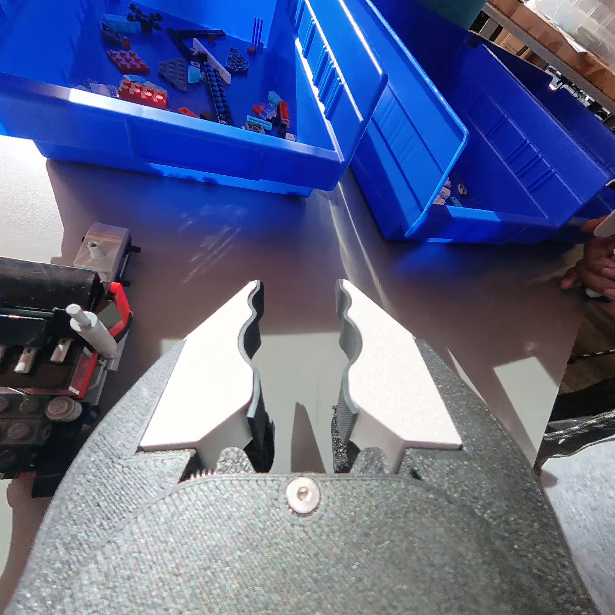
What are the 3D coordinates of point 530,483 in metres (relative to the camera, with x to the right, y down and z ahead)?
(0.045, 0.036, 0.056)

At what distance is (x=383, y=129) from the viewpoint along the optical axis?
0.245 metres

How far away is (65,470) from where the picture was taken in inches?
3.80

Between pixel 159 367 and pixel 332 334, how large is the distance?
127mm

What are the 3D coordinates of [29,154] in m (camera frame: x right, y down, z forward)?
(-0.177, -0.098, 0.170)

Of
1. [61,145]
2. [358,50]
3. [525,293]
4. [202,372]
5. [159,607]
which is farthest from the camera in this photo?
[525,293]

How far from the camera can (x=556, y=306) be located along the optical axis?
32.5 centimetres

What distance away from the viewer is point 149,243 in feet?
0.568

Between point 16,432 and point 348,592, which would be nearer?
point 348,592

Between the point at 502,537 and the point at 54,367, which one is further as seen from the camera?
the point at 54,367

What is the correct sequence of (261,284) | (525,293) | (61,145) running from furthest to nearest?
(525,293), (61,145), (261,284)

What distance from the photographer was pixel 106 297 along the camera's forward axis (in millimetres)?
105

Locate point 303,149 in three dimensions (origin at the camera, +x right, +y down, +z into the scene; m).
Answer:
(-0.003, -0.110, 0.191)

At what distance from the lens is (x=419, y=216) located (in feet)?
0.698

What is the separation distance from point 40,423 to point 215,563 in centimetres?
9.2

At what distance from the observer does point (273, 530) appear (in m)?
0.045

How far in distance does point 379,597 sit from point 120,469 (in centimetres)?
5.4

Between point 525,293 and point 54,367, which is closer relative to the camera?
point 54,367

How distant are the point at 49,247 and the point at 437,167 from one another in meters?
0.249

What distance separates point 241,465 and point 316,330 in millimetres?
134

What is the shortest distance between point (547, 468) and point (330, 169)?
269mm

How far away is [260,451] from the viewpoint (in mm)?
140

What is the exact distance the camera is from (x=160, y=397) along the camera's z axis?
72 mm
